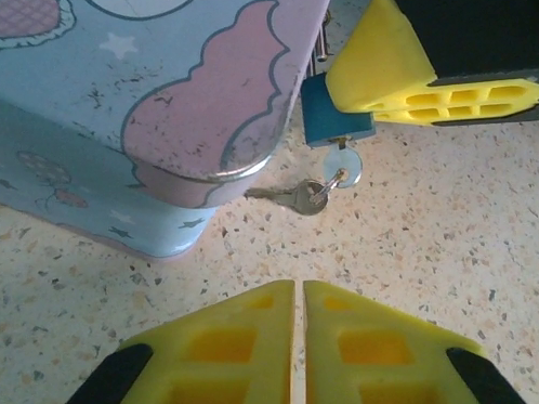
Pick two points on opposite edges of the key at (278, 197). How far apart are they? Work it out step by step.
True span ≈ 3.0 cm
Opposite edges: (246, 197), (327, 197)
Span in pixels = 327 − 246 = 81 px
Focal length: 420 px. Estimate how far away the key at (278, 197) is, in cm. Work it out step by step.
Depth = focal length × true span ÷ span in pixels = 420 × 3.0 ÷ 81 = 15.6 cm
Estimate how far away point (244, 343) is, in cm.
7.2
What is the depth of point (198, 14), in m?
0.083
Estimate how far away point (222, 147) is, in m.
0.071
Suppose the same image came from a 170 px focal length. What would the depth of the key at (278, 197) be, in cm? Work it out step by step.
Depth = focal length × true span ÷ span in pixels = 170 × 3.0 ÷ 81 = 6.3 cm
